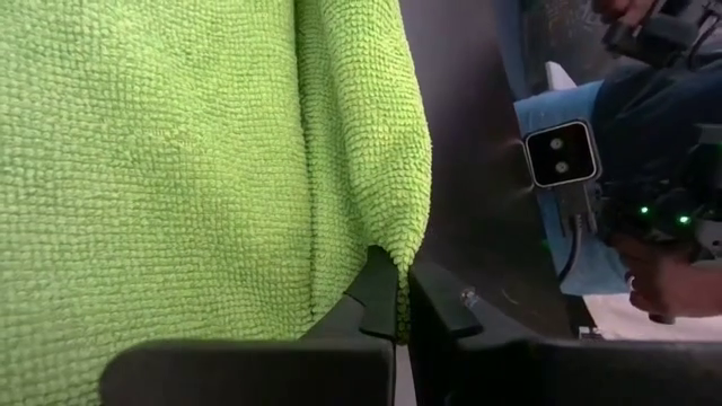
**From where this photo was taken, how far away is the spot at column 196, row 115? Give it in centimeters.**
The z-distance from the camera to the spot at column 196, row 115 is 10.2 cm.

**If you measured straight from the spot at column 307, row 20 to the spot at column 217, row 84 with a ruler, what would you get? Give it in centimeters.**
Taking depth into account, the spot at column 307, row 20 and the spot at column 217, row 84 are 4.4 cm apart.

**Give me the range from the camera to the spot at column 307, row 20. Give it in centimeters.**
Measured from the camera, the spot at column 307, row 20 is 13.1 cm away.

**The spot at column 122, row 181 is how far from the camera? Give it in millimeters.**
The spot at column 122, row 181 has a depth from the camera of 88 mm.

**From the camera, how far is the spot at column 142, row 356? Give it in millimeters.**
The distance from the camera to the spot at column 142, row 356 is 34 mm.

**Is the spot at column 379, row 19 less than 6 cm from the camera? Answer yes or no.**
No

